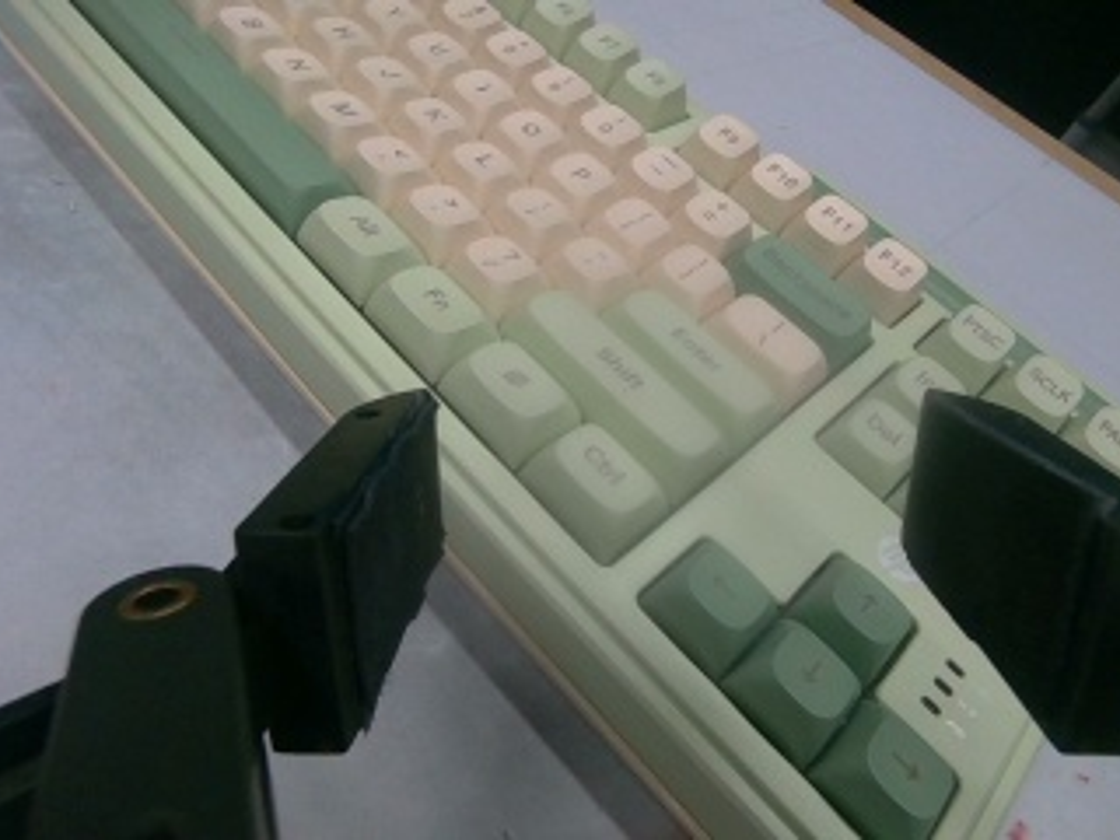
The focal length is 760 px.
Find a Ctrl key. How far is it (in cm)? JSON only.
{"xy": [586, 481], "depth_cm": 13.2}
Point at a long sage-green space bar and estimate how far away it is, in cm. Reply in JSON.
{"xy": [267, 152], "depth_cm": 15.9}
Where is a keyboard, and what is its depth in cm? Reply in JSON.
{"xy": [442, 180], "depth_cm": 17.6}
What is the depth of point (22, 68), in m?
0.192
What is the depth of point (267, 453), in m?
0.148
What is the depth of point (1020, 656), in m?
0.079
